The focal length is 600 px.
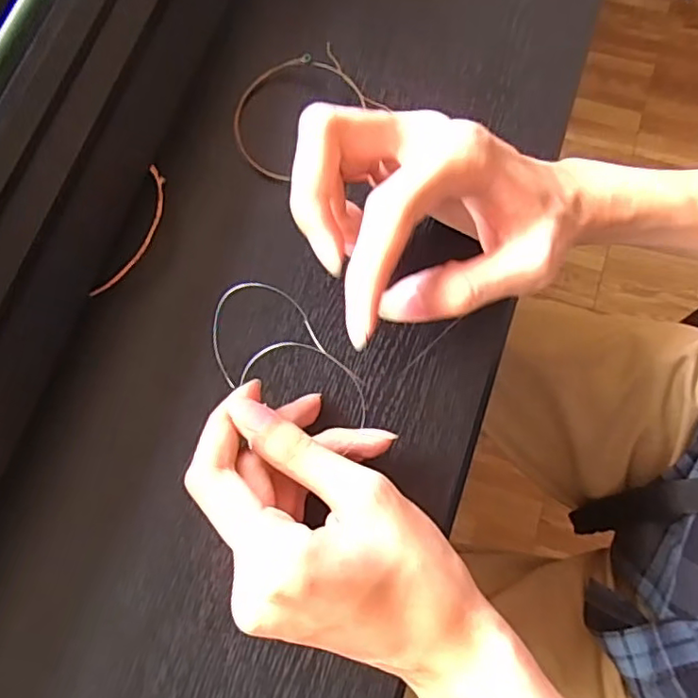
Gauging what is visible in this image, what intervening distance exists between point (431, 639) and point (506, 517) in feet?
2.637

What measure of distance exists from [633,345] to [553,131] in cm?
20.0

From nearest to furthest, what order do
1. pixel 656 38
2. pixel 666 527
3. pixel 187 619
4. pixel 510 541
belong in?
pixel 187 619, pixel 666 527, pixel 510 541, pixel 656 38

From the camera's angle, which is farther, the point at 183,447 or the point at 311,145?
the point at 183,447

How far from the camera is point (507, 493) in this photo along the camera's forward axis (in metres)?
0.983

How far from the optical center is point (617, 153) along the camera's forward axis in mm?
1118

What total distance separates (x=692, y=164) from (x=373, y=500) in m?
1.162

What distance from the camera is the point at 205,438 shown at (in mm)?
231

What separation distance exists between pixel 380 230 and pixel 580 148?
106.5 centimetres

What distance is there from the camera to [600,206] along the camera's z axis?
269mm

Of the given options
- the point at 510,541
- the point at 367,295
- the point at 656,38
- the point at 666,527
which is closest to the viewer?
the point at 367,295

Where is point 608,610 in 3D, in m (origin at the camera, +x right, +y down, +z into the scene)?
(0.185, 0.187, 0.430)

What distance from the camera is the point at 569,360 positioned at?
458 mm

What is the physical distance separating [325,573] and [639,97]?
125.4 cm

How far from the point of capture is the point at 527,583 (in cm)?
46.1

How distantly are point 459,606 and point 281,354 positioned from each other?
0.135 meters

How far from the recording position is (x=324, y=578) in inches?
8.06

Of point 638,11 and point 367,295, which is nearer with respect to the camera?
point 367,295

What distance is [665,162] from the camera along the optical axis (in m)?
1.117

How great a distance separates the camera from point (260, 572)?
20.4 cm

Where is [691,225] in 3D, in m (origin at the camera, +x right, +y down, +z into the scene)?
(0.162, -0.058, 0.284)

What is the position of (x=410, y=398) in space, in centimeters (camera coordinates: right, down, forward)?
(3.0, 2.4, 29.1)
